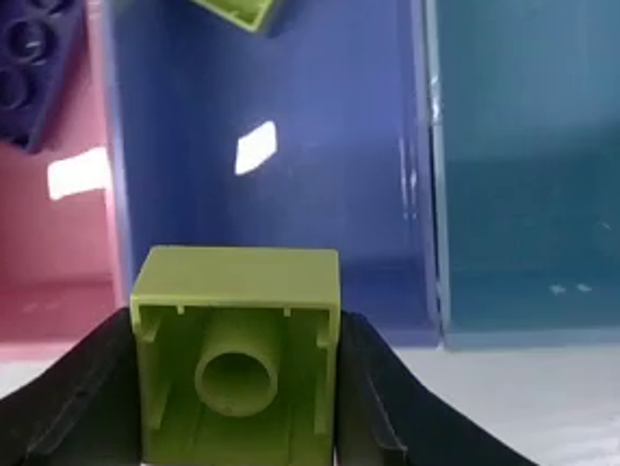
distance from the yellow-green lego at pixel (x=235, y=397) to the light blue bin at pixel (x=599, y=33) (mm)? Approx. 177 millimeters.
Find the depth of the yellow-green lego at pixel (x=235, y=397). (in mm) Approx. 129 millimeters.
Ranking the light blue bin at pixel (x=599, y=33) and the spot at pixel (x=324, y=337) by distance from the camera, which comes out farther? The light blue bin at pixel (x=599, y=33).
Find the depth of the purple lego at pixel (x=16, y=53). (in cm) Approx. 25.7 centimeters.
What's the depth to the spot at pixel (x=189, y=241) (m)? Approx. 0.257 meters.
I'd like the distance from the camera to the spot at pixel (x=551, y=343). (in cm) Approx. 19.3 centimeters.
